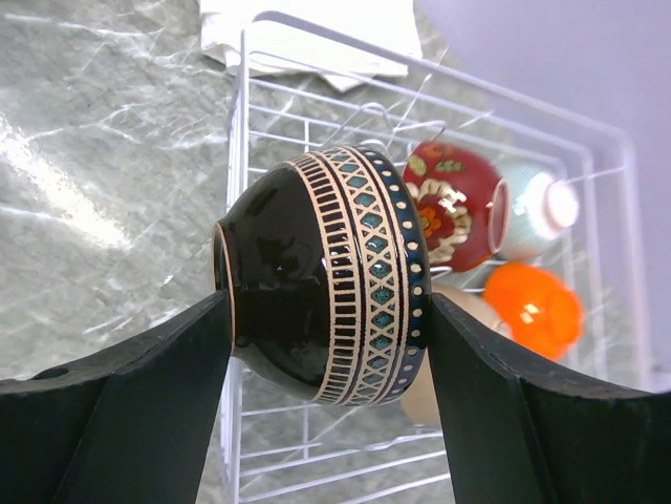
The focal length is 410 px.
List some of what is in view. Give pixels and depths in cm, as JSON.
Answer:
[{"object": "orange bowl", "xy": [532, 307], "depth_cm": 39.8}, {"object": "pale bowl", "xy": [529, 210], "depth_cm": 41.4}, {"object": "red patterned bowl", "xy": [453, 205], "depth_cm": 29.9}]

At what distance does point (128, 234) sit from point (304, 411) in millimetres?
194

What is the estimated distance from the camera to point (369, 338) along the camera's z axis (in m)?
0.129

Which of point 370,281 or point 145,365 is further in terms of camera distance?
point 370,281

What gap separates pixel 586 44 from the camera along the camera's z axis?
0.391 metres

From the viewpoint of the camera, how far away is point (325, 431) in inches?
13.76

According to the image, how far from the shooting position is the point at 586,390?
64 millimetres

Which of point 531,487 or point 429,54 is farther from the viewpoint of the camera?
point 429,54

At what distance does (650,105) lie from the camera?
1.293 ft

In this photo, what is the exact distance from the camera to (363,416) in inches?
14.51

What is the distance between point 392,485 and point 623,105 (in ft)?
1.419

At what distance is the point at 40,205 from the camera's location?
0.267 metres

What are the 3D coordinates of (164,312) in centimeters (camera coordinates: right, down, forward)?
(-13.0, 4.5, 29.7)

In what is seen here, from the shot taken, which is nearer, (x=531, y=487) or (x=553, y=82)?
(x=531, y=487)

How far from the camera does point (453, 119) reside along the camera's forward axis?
0.463m

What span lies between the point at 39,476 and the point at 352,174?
0.367 feet

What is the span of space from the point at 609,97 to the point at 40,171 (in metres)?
0.500

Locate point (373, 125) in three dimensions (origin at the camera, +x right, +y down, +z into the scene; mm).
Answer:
(30, -123, 407)
